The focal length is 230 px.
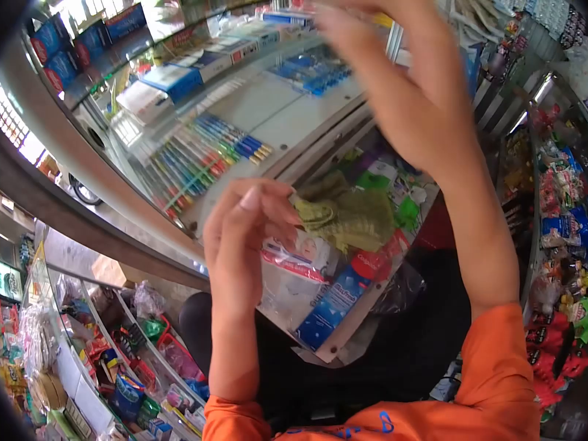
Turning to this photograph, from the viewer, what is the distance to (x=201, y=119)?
33.6 cm

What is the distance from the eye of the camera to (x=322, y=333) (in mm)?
346

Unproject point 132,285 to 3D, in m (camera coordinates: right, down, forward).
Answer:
(-0.980, 0.387, 1.063)

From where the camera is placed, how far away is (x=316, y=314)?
1.181ft

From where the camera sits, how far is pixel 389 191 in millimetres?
442

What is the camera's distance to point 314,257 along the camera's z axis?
1.361 ft

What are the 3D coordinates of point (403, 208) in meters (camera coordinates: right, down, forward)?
(0.233, -0.025, 0.446)

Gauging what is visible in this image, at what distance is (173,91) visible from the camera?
30.8 centimetres

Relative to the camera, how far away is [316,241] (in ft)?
1.39

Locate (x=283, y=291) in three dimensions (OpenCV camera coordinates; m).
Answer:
(-0.021, 0.136, 0.418)

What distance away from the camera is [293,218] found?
0.586ft

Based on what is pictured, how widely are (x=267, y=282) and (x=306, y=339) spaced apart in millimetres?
132

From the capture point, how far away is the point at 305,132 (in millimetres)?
325
